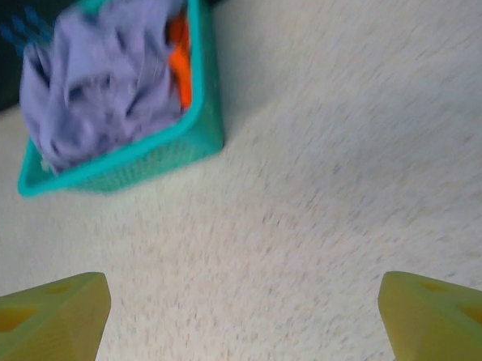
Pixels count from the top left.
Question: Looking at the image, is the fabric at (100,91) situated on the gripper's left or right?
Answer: Left.

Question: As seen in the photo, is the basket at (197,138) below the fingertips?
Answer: No.

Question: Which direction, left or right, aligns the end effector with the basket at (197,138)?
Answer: Left.

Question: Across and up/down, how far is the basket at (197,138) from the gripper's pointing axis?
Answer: Left 0.045 m, then down 0.043 m.

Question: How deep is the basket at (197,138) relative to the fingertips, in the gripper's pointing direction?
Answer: 0.241 m.

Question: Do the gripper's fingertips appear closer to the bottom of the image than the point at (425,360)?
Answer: No.

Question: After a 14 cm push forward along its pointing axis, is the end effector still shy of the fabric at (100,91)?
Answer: Yes.

